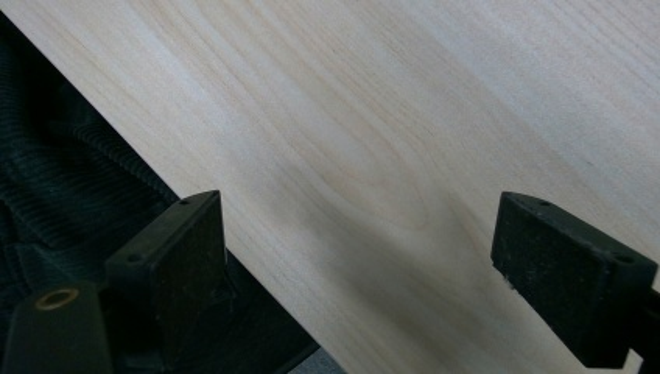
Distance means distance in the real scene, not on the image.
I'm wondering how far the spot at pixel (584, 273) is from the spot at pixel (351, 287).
82 millimeters

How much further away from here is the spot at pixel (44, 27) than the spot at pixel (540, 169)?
26 millimeters

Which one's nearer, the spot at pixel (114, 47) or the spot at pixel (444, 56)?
The spot at pixel (444, 56)

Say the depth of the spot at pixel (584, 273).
64 millimeters

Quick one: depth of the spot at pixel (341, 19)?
120 millimeters

